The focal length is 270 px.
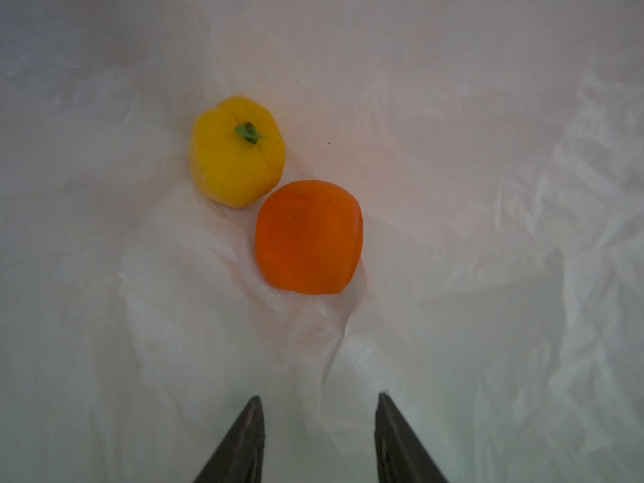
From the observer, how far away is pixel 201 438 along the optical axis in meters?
0.128

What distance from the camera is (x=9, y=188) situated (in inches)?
5.46

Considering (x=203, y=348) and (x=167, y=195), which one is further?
(x=167, y=195)

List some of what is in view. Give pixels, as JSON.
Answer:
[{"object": "bag", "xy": [527, 209]}]

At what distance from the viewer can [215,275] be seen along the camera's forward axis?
17.1 centimetres

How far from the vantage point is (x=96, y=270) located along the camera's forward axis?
0.474 ft

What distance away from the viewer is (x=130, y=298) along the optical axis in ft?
0.480

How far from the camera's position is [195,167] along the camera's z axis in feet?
0.587

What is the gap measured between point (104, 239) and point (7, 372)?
0.068m

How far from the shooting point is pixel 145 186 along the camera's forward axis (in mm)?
178

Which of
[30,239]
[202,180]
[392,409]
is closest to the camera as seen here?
[392,409]

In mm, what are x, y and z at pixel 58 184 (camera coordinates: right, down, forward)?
(-148, -29, 152)

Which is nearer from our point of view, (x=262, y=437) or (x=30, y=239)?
(x=262, y=437)

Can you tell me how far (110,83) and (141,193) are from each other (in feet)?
0.299

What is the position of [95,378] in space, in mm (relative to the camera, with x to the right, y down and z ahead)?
(-105, 60, 123)

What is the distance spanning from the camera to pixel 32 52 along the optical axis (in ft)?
0.592

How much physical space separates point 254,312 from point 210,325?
0.028m

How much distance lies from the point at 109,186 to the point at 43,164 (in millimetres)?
31
